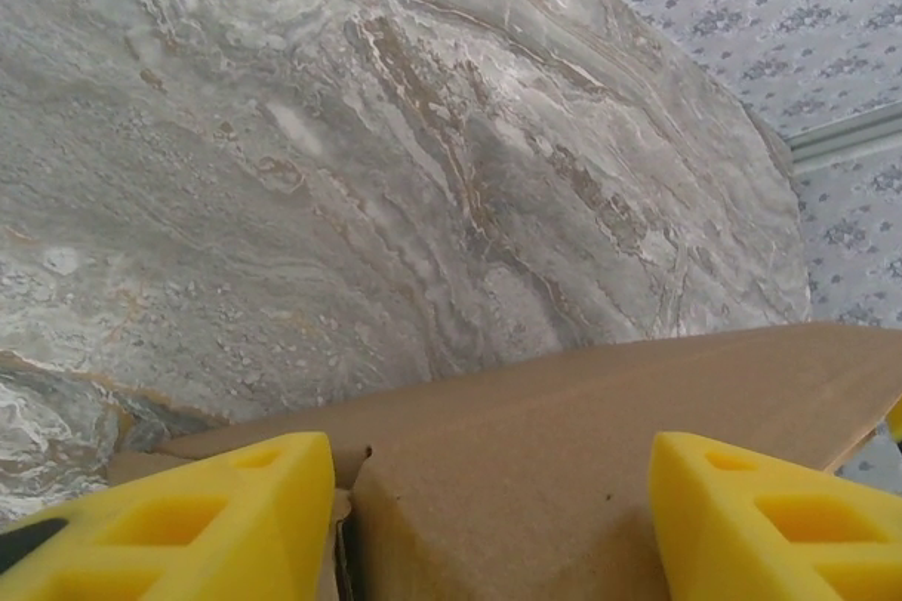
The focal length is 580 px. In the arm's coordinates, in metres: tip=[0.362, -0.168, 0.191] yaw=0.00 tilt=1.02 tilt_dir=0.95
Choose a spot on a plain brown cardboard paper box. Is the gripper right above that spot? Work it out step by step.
Plain brown cardboard paper box: at (501, 489)
Spot straight below the gripper: (431, 462)
Error right in the image ≈ 0.010 m
Error up in the image ≈ -0.005 m
Image right, in the arm's axes = (cos(yaw), sin(yaw)) = (cos(0.00), sin(0.00)) = (1.000, 0.000)
Image up, in the arm's axes = (-sin(yaw), cos(yaw)) = (0.000, 1.000)
Move = error right * image right + error up * image up = 0.010 * (1.000, 0.000) + (-0.005) * (0.000, 1.000) = (0.010, -0.005) m
New position = tip + move = (0.362, -0.168) + (0.010, -0.005) = (0.372, -0.173) m
Length of the move = sqrt(0.010^2 + (-0.005)^2) = 0.011 m
Lined up (within 0.02 m)? 0.011 < 0.02, so yes
